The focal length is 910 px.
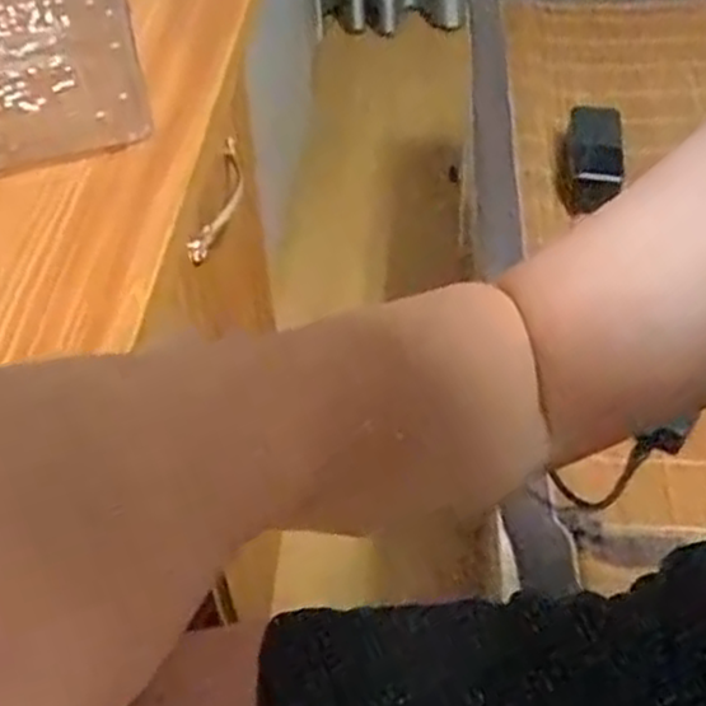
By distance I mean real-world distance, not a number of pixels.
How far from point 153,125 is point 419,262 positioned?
41.84 inches

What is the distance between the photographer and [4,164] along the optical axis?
1.617ft

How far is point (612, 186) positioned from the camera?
97.1 cm

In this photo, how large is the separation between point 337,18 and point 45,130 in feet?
4.957

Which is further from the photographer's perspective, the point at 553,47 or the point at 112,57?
the point at 553,47

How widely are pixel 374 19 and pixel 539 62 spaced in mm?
1052

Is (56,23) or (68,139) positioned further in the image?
(56,23)

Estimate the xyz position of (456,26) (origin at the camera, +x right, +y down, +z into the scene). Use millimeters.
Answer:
(250, -795, 2220)

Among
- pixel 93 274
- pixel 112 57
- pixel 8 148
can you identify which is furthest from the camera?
pixel 112 57

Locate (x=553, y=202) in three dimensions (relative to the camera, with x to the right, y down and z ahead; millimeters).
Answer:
(208, -156, 956)

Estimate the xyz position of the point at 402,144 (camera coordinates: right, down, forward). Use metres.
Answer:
(0.125, -0.527, 2.305)

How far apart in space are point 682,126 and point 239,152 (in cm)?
59.7

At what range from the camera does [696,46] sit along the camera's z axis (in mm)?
1145

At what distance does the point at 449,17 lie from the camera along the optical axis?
218.0cm

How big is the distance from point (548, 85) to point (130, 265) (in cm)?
72.6

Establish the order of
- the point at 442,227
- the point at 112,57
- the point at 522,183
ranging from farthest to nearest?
the point at 442,227 > the point at 522,183 > the point at 112,57

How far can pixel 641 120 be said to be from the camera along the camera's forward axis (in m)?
1.047

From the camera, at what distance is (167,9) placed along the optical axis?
0.620 metres

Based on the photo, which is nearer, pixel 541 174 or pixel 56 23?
pixel 56 23

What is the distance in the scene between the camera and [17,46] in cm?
61.0

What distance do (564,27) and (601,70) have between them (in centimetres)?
9.0

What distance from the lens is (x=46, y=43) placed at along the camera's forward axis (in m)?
0.617

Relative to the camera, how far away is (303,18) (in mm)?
1702
